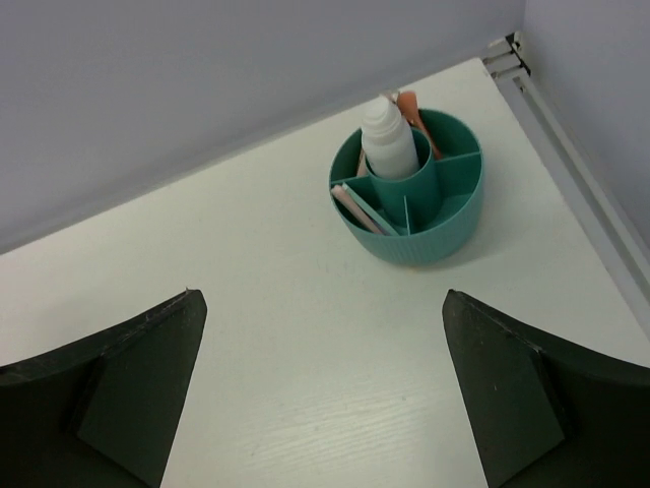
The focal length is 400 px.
Q1. Suppose a camera move to centre the teal tub near (x=437, y=229) is too small. Which side of centre will the teal tub near (x=437, y=229) still be on, right or left?
A1. right

Q2. A card covers exactly one half of the image, right or left. Which half must it be if the part of the teal tub near (x=437, y=229) is hidden?
A2. right

